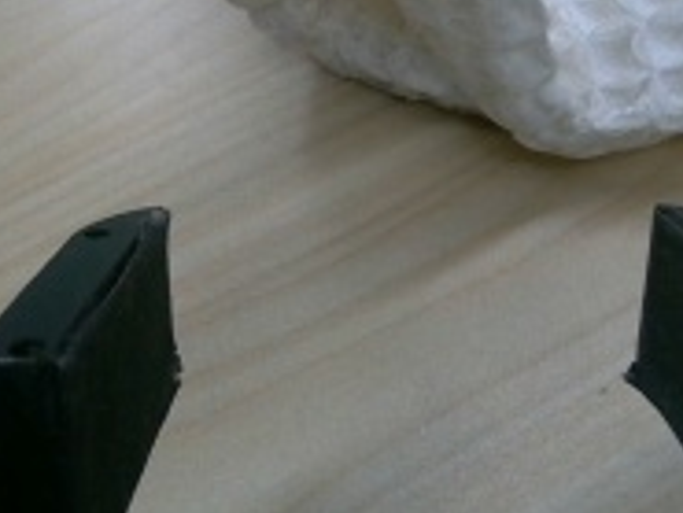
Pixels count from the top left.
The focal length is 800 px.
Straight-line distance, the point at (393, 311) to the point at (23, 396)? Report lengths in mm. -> Approx. 94 mm
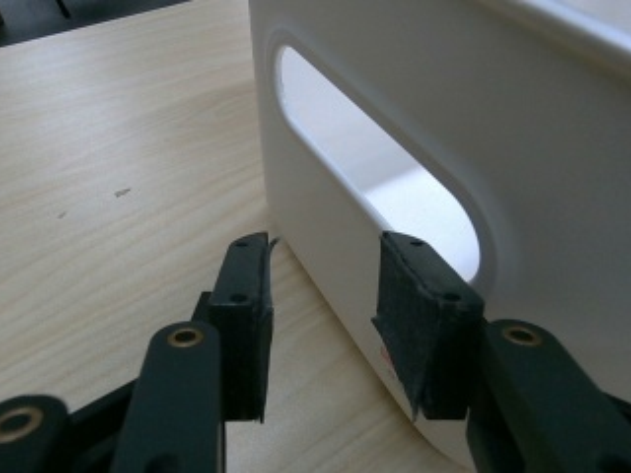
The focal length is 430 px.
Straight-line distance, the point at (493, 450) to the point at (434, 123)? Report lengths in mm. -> Approx. 59 mm
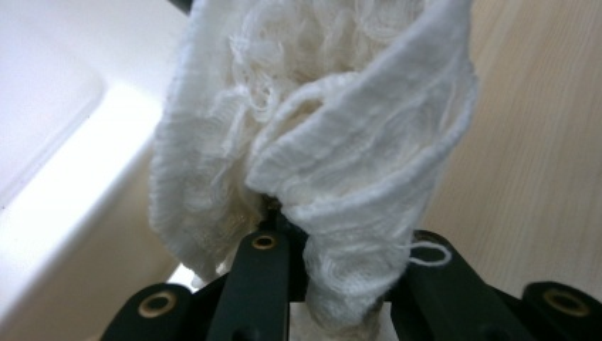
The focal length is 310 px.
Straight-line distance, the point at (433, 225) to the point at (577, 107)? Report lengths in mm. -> Approx. 125 mm
